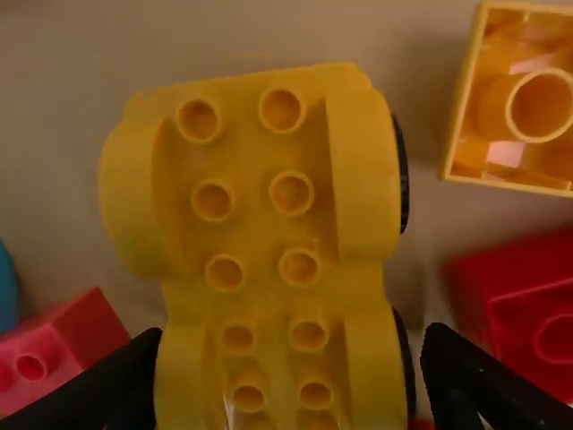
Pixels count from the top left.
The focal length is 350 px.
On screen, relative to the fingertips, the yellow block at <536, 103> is higher.
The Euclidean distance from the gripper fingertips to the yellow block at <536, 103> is 79 mm.
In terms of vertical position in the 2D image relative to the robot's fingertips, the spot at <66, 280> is further up.
